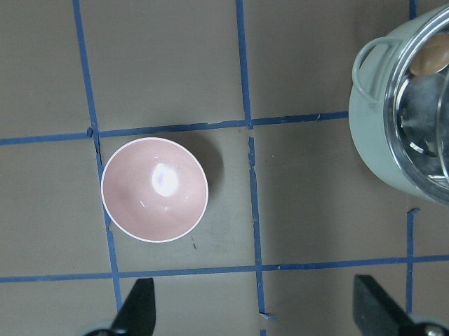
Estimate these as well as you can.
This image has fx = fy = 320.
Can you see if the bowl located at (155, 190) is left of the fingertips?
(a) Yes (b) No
(a) Yes
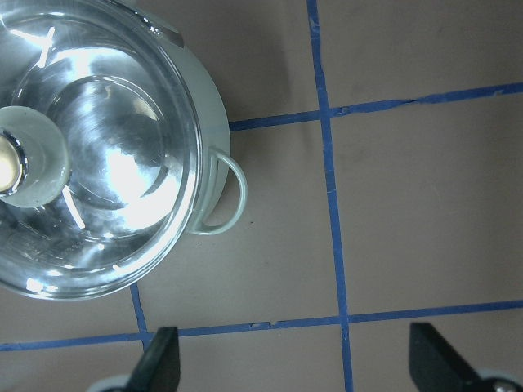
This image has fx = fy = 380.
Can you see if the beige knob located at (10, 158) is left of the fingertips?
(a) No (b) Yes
(b) Yes
